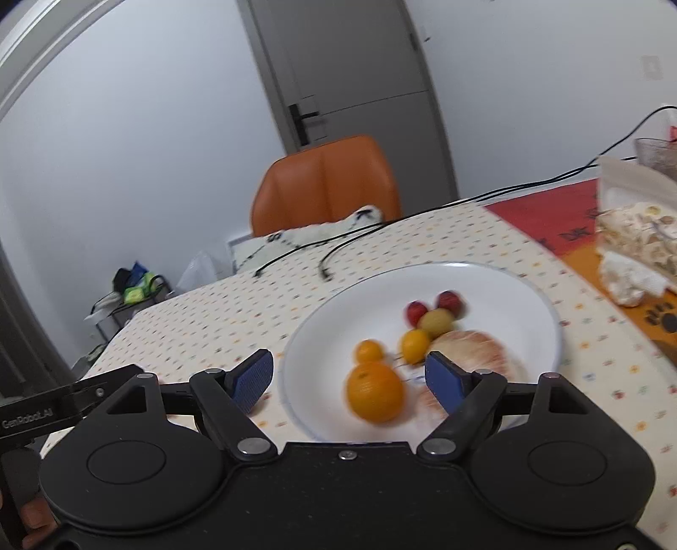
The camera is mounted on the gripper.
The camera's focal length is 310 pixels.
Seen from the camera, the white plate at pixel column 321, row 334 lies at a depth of 272 mm.
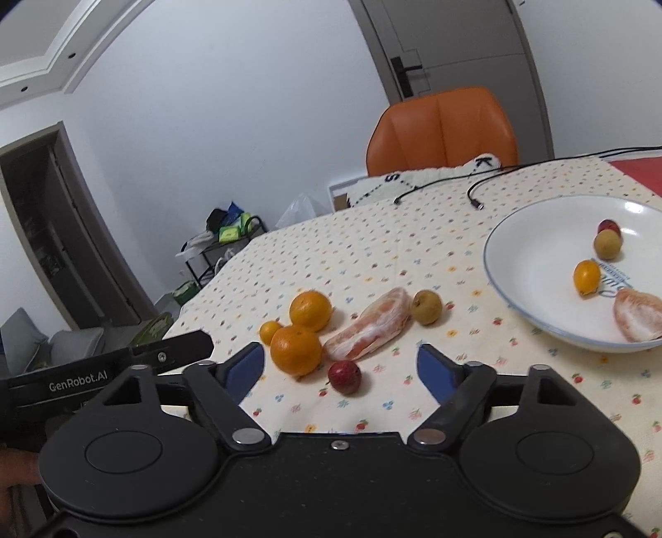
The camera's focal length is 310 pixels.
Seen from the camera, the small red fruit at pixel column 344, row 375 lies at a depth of 200 mm.
